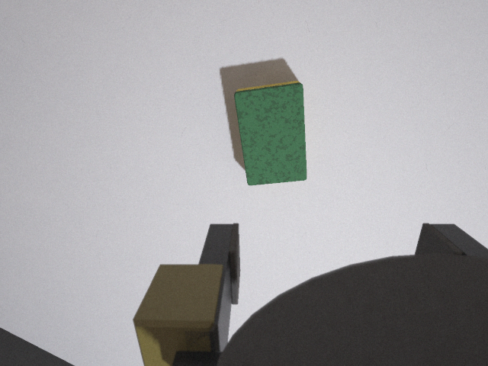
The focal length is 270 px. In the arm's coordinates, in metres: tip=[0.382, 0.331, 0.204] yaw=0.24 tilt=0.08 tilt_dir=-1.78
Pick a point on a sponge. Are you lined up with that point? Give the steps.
Sponge: at (272, 133)
Going straight down, the gripper lands at: (289, 132)
Offset right in the image ≈ -0.016 m
Offset up in the image ≈ 0.000 m
Image right, in the arm's axes = (cos(yaw), sin(yaw)) = (cos(0.24), sin(0.24)) = (0.971, 0.238)
Image up, in the arm's axes = (-sin(yaw), cos(yaw)) = (-0.238, 0.971)
Move = offset right × image right + offset up × image up = -0.016 × (0.971, 0.238) + 0.000 × (-0.238, 0.971) = (-0.016, -0.004) m
Target = tip + move = (0.382, 0.331) + (-0.016, -0.004) = (0.366, 0.327) m
Length of the move = √((-0.016)² + (-0.004)²) = 0.016 m
Lined up (within 0.02 m)? 0.016 < 0.02, so yes
